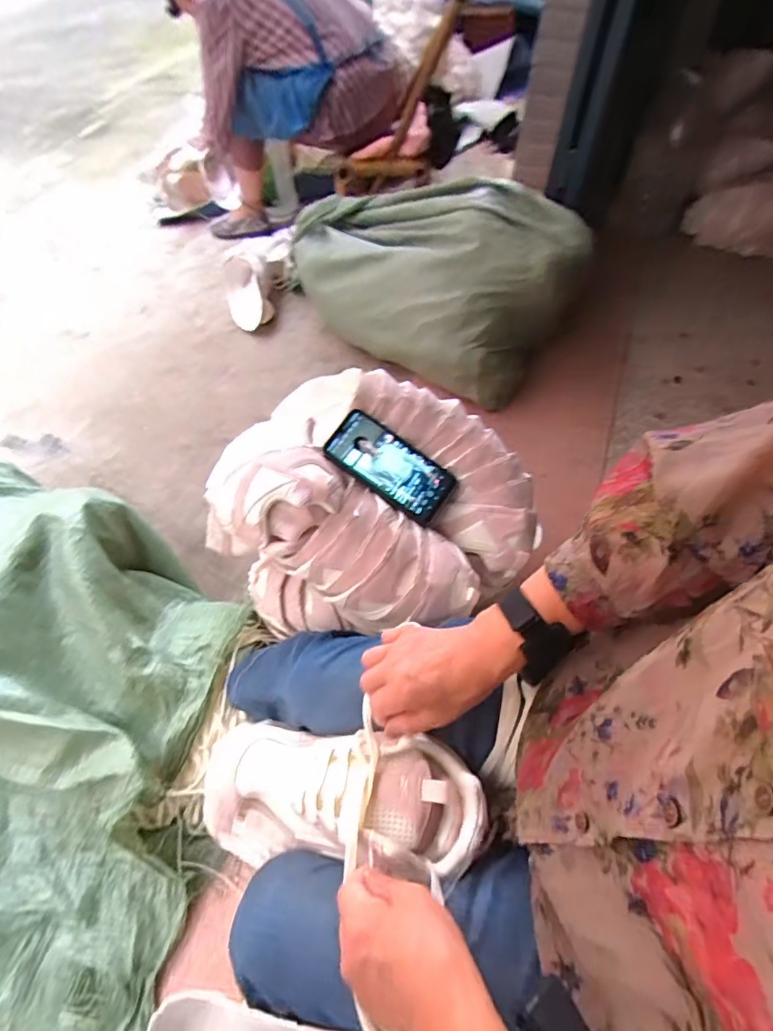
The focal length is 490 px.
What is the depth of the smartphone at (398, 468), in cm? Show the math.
Edges: (336, 428), (446, 505)
Actual size across the view ≈ 16.7 cm
Size in pixels = √((446 − 336)² + (505 − 428)²) = 134 px
Distance from the camera = focal length × actual size / size in pixels = 490 × 16.7 / 134 = 61.1 cm
